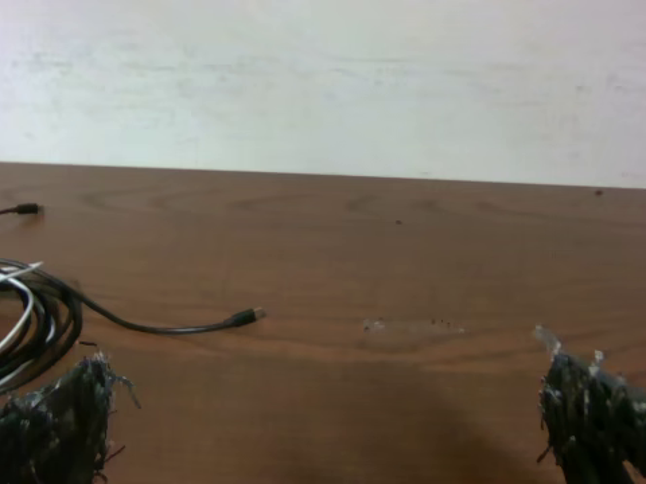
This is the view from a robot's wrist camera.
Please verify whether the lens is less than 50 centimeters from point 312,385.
yes
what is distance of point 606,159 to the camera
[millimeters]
570 millimeters
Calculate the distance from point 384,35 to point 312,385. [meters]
0.41 meters
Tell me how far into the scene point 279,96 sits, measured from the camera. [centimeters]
55 centimeters
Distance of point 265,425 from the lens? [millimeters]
269 millimeters
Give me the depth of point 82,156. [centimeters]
61 centimeters
